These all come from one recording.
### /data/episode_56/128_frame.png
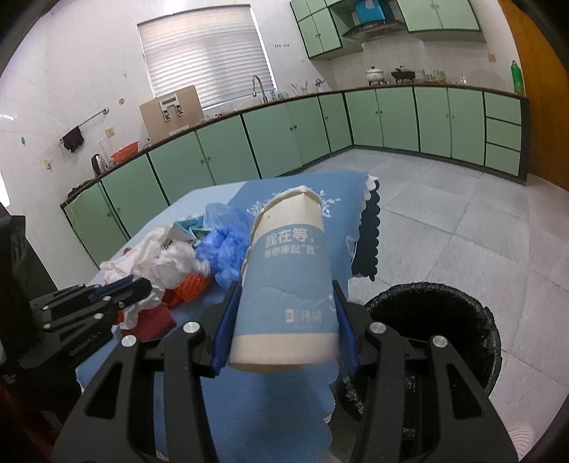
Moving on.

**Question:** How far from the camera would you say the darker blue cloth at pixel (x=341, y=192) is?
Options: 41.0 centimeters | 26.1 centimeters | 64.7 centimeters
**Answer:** 41.0 centimeters

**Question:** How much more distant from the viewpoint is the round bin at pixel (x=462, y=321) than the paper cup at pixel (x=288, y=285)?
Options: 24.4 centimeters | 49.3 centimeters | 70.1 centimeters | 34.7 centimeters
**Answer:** 24.4 centimeters

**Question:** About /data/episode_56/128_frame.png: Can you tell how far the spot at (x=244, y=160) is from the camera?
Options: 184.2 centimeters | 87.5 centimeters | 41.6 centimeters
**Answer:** 184.2 centimeters

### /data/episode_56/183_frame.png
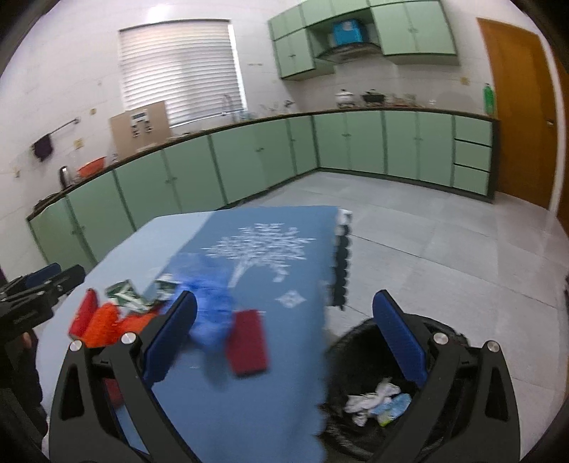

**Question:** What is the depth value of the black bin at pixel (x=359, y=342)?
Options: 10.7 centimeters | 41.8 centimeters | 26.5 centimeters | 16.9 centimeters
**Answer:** 41.8 centimeters

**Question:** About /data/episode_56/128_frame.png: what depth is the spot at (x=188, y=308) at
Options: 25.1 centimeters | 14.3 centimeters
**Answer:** 25.1 centimeters

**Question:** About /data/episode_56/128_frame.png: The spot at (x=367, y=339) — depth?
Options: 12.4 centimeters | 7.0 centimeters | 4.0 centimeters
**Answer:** 7.0 centimeters

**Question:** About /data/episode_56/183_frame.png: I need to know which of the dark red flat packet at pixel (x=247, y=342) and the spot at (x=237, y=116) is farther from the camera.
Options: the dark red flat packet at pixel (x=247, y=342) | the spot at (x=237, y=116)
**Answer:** the spot at (x=237, y=116)

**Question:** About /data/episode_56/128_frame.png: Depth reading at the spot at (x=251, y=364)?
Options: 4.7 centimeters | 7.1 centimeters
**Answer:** 7.1 centimeters

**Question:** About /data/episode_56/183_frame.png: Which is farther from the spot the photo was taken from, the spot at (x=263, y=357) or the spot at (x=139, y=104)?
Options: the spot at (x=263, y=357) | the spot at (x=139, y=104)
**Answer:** the spot at (x=139, y=104)

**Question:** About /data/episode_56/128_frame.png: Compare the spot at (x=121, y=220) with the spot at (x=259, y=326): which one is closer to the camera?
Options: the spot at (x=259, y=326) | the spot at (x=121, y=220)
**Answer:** the spot at (x=259, y=326)

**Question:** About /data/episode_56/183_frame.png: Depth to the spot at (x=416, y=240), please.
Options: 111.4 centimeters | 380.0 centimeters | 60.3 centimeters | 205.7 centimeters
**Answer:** 111.4 centimeters

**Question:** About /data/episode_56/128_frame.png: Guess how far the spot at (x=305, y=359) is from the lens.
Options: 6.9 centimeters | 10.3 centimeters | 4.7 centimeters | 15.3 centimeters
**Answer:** 6.9 centimeters

